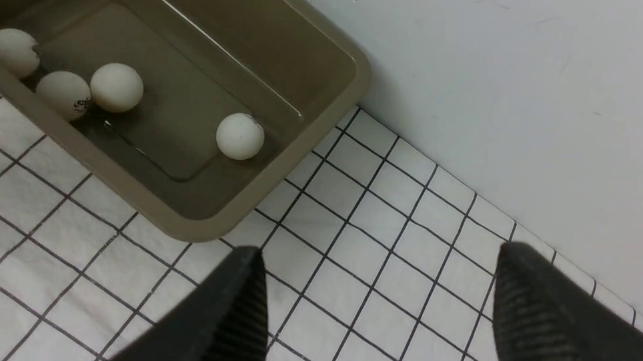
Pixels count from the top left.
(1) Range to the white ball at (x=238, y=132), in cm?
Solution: 49.7 cm
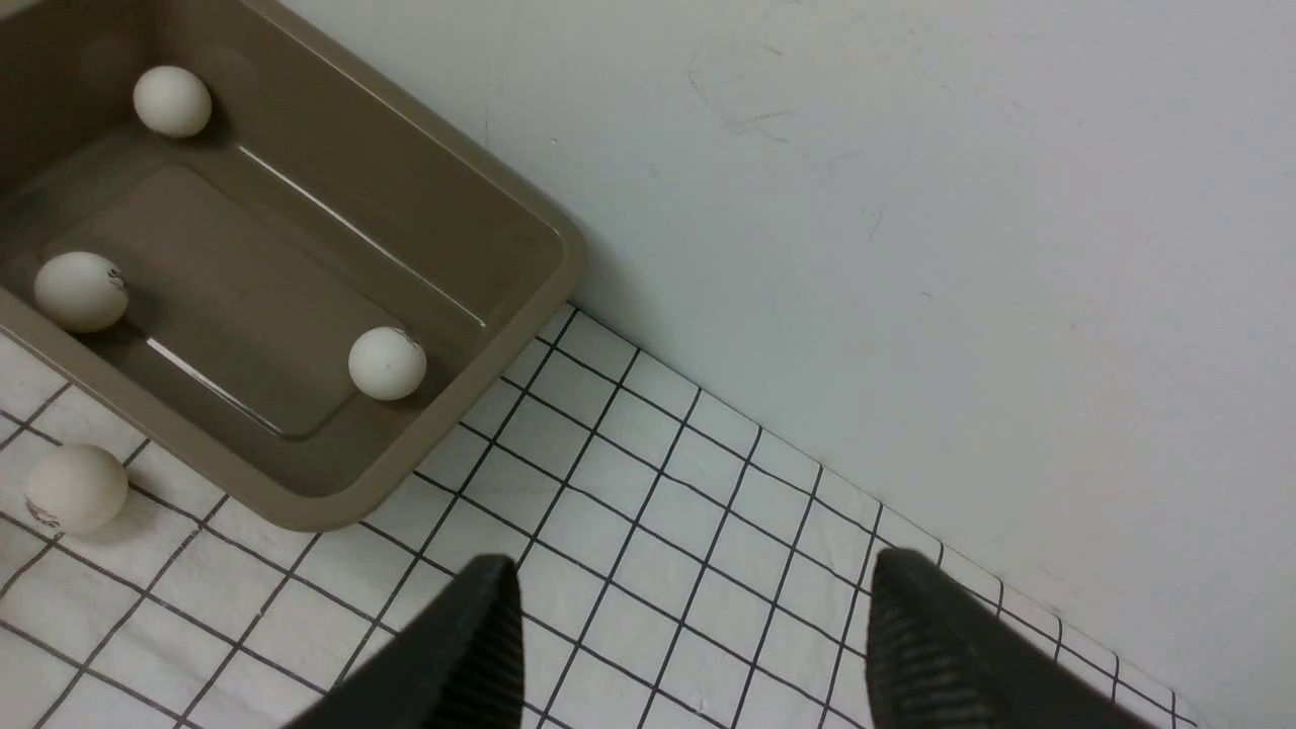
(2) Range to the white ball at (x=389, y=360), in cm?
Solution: 48.3 cm
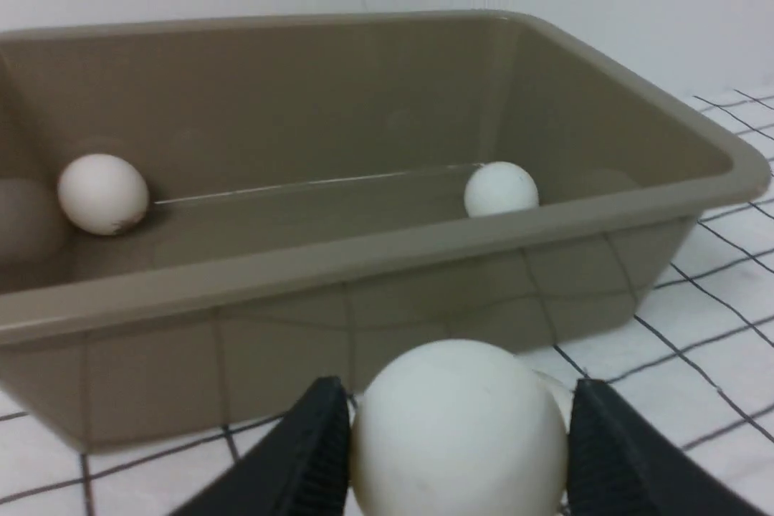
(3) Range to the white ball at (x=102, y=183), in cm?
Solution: 29.1 cm
